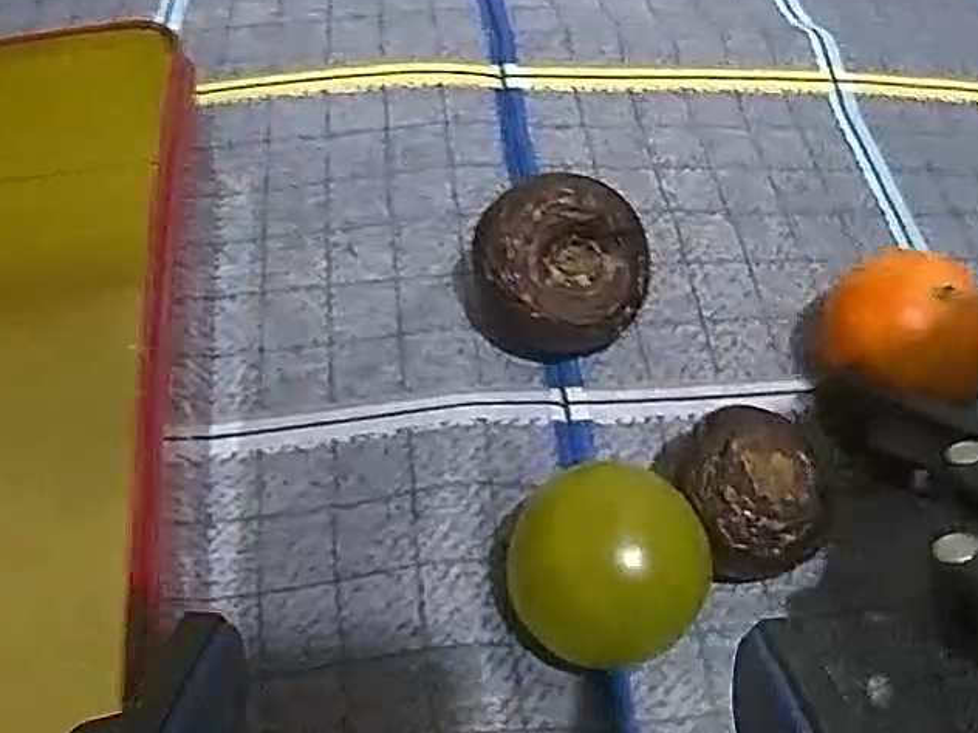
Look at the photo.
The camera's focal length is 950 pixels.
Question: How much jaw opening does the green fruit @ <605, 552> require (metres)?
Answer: 0.035 metres

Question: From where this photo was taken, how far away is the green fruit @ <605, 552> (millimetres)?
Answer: 154 millimetres

